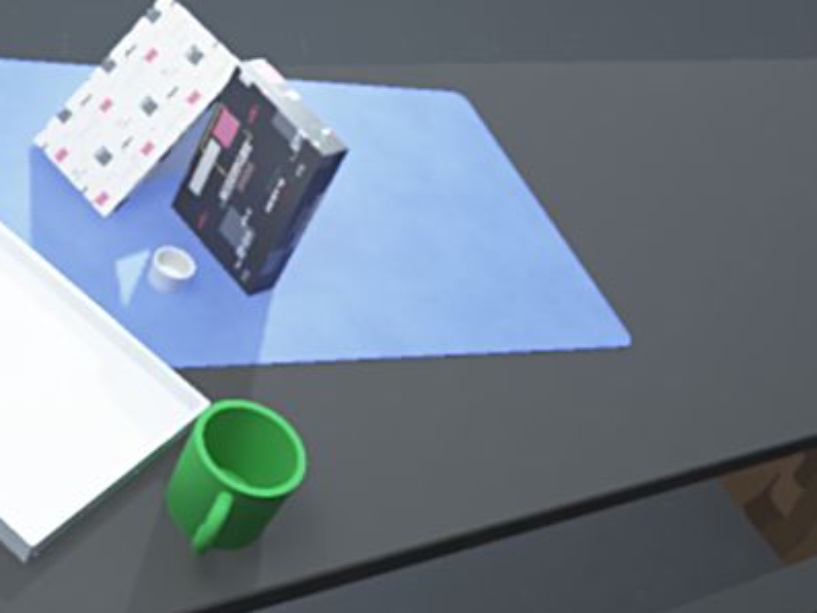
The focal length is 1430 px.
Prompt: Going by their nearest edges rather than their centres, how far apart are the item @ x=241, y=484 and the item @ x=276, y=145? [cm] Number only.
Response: 17

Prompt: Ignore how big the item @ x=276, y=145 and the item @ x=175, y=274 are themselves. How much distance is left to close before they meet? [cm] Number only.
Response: 4

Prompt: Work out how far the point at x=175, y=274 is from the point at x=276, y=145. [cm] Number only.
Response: 13

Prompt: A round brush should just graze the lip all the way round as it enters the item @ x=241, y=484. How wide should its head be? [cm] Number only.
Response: 7

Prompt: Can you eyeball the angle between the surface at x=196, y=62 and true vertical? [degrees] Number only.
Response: 33

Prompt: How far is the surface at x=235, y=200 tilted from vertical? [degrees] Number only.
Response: 0

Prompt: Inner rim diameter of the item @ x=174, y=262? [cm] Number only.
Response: 3

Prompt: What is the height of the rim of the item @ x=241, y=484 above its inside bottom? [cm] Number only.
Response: 6

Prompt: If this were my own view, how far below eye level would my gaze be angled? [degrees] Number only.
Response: 37

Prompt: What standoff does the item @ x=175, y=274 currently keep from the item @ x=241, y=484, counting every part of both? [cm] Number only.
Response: 15

